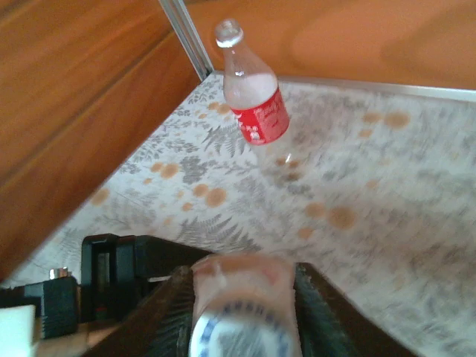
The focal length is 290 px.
The distance between the lens and the labelled bottle is 34.7 centimeters.
For the labelled bottle, the width is 6.5 centimeters.
